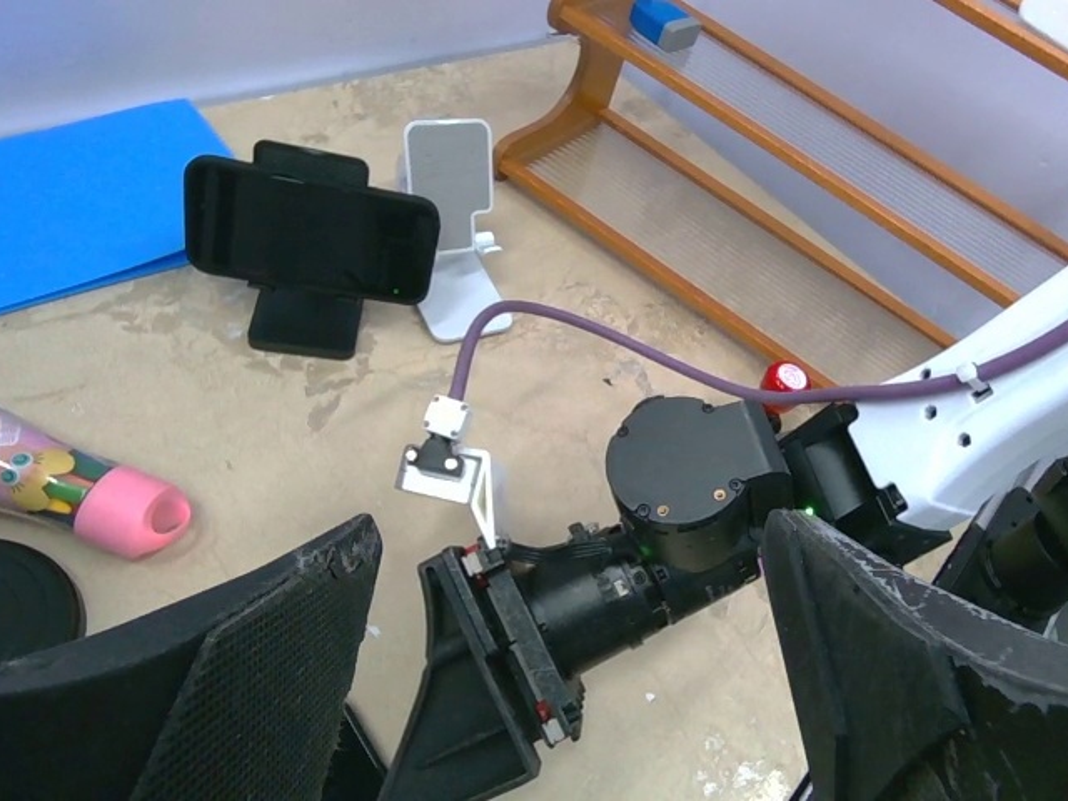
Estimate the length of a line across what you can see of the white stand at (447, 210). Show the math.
Physical size ~ 15.5 cm
Edge pixels: (442, 121), (455, 340)
Size in the image = sqrt((455 - 442)**2 + (340 - 121)**2) = 219 px
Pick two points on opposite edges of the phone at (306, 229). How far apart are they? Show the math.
Physical size ~ 7.2 cm
Edge pixels: (296, 287), (316, 181)
Size in the image = sqrt((316 - 296)**2 + (287 - 181)**2) = 108 px
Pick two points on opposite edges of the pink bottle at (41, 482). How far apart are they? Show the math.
Physical size ~ 3.9 cm
Edge pixels: (30, 516), (56, 441)
Size in the image = sqrt((56 - 30)**2 + (516 - 441)**2) = 79 px
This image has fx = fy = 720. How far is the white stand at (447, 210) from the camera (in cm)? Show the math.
Depth = focal length * physical size / size in the image = 720 * 15.5 / 219 = 51.0 cm
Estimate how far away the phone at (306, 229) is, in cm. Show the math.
Depth = focal length * physical size / size in the image = 720 * 7.2 / 108 = 48.0 cm
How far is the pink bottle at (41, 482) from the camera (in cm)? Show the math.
Depth = focal length * physical size / size in the image = 720 * 3.9 / 79 = 35.5 cm
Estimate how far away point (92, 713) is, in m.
0.067
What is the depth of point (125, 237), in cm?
49.3
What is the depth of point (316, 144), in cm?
63.0
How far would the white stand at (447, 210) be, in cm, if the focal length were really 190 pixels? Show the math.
Depth = focal length * physical size / size in the image = 190 * 15.5 / 219 = 13.4 cm
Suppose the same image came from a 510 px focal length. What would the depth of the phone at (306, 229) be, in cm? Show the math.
Depth = focal length * physical size / size in the image = 510 * 7.2 / 108 = 34.0 cm
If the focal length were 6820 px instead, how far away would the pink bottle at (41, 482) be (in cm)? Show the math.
Depth = focal length * physical size / size in the image = 6820 * 3.9 / 79 = 336.7 cm
